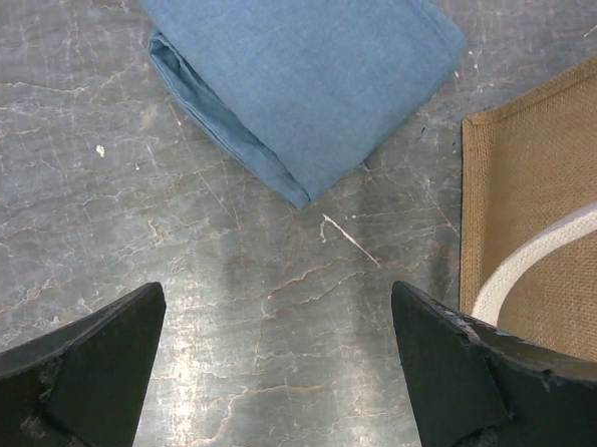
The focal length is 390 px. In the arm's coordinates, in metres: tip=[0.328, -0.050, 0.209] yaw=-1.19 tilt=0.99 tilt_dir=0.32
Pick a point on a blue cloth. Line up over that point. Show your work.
Blue cloth: at (299, 85)
Spot straight below the gripper: (259, 287)
Error right in the image ≈ 0.032 m
Error up in the image ≈ 0.164 m
Image right, in the arm's axes = (cos(yaw), sin(yaw)) = (cos(-1.19), sin(-1.19)) = (0.372, -0.928)
Image up, in the arm's axes = (-sin(yaw), cos(yaw)) = (0.928, 0.372)
Move = error right × image right + error up × image up = 0.032 × (0.372, -0.928) + 0.164 × (0.928, 0.372) = (0.164, 0.031) m
New position = tip + move = (0.328, -0.050) + (0.164, 0.031) = (0.492, -0.019) m
Distance to move = √(0.164² + 0.031²) = 0.167 m
Lined up before the move (within 0.02 m)? 0.167 ≥ 0.02, so no
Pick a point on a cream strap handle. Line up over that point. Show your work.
Cream strap handle: at (575, 226)
Spot straight below the gripper: (259, 287)
Error right in the image ≈ 0.146 m
Error up in the image ≈ 0.029 m
Image right, in the arm's axes = (cos(yaw), sin(yaw)) = (cos(-1.19), sin(-1.19)) = (0.372, -0.928)
Image up, in the arm's axes = (-sin(yaw), cos(yaw)) = (0.928, 0.372)
Move = error right × image right + error up × image up = 0.146 × (0.372, -0.928) + 0.029 × (0.928, 0.372) = (0.081, -0.125) m
New position = tip + move = (0.328, -0.050) + (0.081, -0.125) = (0.409, -0.175) m
Distance to move = √(0.081² + (-0.125)²) = 0.149 m
Lined up before the move (within 0.02 m)? 0.149 ≥ 0.02, so no
